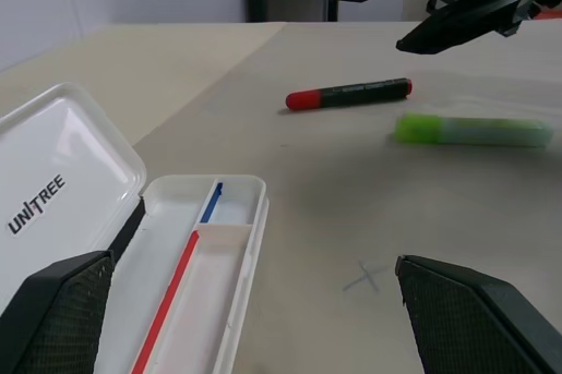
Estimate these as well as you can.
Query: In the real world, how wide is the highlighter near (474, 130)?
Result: Around 2.2 centimeters, I'd say.
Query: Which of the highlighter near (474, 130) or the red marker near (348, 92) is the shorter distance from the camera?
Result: The highlighter is in front.
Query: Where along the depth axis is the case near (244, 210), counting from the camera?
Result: Roughly 28.8 centimeters.
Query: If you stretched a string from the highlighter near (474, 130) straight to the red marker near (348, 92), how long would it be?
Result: About 13.2 centimeters, straight-line.
